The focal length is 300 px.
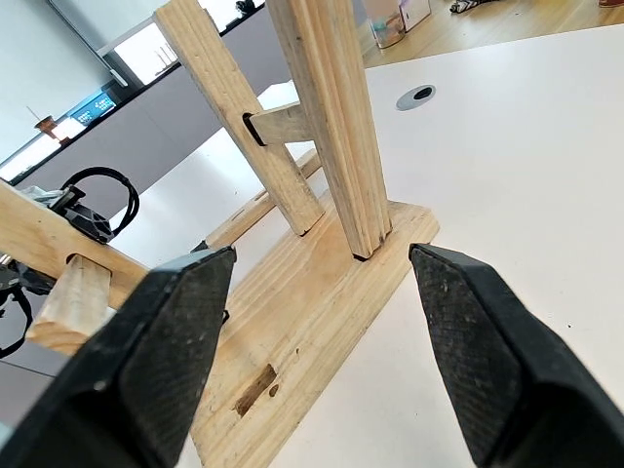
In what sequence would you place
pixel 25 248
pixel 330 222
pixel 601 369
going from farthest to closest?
1. pixel 330 222
2. pixel 25 248
3. pixel 601 369

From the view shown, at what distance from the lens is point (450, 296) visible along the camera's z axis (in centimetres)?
7.5

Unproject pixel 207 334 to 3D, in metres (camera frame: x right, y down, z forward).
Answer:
(-0.030, 0.024, 0.079)

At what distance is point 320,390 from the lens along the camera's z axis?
0.635 feet

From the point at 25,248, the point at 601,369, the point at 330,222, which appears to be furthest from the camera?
the point at 330,222

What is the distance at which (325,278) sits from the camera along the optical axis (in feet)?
0.79

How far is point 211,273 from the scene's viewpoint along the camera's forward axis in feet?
0.28

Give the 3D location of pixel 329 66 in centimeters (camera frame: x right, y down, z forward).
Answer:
(0.6, -8.5, 14.1)

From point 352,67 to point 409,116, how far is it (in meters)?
0.26

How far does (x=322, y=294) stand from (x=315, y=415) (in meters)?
0.08

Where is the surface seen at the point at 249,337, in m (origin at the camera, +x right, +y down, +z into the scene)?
(-0.055, 0.075, 0.237)

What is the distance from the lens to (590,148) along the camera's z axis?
0.22m

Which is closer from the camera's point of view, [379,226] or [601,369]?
[601,369]

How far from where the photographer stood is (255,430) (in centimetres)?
18.1

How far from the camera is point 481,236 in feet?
0.71

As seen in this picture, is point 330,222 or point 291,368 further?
point 330,222

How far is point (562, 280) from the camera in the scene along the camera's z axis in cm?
17.2

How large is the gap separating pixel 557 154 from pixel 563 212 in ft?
0.20

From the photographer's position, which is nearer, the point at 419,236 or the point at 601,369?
the point at 601,369

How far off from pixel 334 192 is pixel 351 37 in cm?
8.6

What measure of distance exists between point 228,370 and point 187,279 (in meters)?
0.18

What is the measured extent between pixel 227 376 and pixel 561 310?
0.22 meters

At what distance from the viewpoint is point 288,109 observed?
197mm
